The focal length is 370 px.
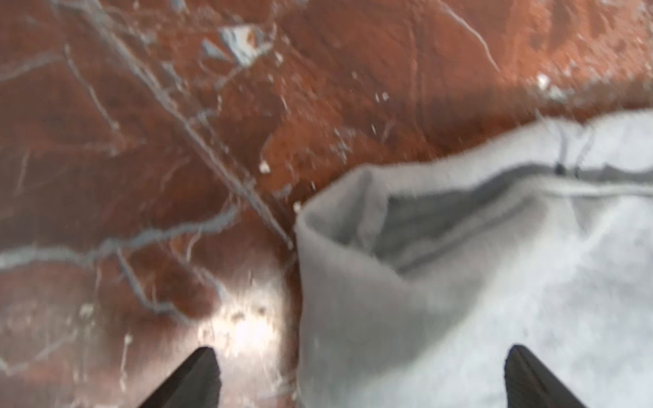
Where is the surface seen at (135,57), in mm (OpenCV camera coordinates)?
(-47, -35, 94)

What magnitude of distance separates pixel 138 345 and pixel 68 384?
0.018 metres

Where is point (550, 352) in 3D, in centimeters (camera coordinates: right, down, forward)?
(8.5, 5.2, 13.8)

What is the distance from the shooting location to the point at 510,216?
0.385ft

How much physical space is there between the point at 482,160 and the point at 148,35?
10.1 centimetres

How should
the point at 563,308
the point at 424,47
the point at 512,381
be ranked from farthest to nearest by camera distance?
the point at 563,308, the point at 424,47, the point at 512,381

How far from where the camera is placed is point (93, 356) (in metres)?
0.113

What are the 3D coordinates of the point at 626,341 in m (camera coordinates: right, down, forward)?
(0.121, 0.051, 0.144)

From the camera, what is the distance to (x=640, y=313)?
0.143 m

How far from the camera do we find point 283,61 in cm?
10.3

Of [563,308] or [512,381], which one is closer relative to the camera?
[512,381]

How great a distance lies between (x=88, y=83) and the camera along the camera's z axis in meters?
0.094

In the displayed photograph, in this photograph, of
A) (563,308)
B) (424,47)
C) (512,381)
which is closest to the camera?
(512,381)

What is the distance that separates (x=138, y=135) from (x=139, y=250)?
1.16 inches

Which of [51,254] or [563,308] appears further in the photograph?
[563,308]

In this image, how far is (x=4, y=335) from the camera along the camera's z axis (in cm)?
10.6

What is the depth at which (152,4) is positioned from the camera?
9.2 centimetres

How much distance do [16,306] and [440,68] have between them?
0.133 meters

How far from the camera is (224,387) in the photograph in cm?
12.7

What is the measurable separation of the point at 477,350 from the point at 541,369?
0.153 ft

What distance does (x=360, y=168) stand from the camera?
11.5cm

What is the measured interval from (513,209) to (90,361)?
0.431 ft

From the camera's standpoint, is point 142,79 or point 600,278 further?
point 600,278
